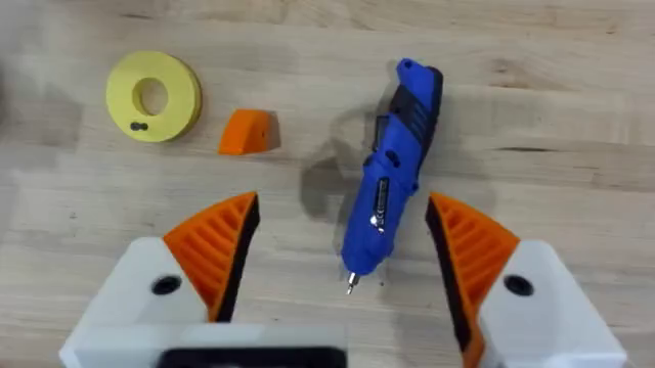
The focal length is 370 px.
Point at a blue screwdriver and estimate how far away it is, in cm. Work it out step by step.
Pixel: (405, 126)
Endpoints: (362, 275), (422, 66)
Span in pixels = √((422 − 362)² + (275 − 66)²) = 217 px
Real span ≈ 20.0 cm
Depth = focal length × real span / span in pixels = 370 × 20.0 / 217 = 34.1 cm
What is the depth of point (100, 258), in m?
0.407
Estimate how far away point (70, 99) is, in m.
0.388
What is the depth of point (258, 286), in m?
0.402
